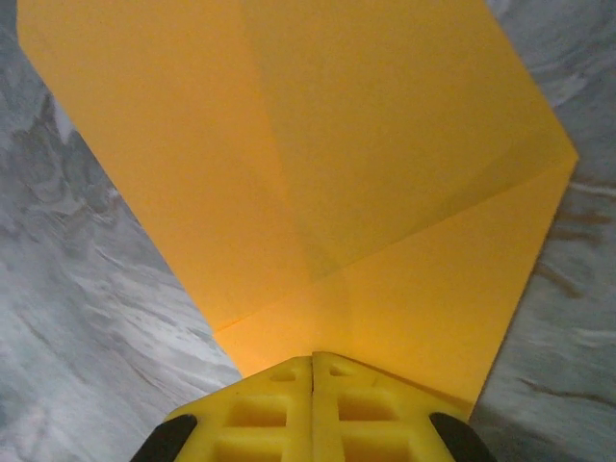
**Depth-wise, which is further back, the point at (243, 229) or the point at (395, 140)?**
The point at (243, 229).

**What's the 3D distance the point at (591, 148) to the point at (236, 265), in centimetres?**
7.6 cm.

**Compute the norm of the vector from the point at (495, 193) to the point at (395, 140). In centimetres, please.**
1.8 cm.

**distance from camera to the point at (495, 193), in centimetres?**
5.7 cm.

**What is the Euclidean distance between the point at (243, 229) and the point at (395, 45), in centimetres?**
5.2 cm.

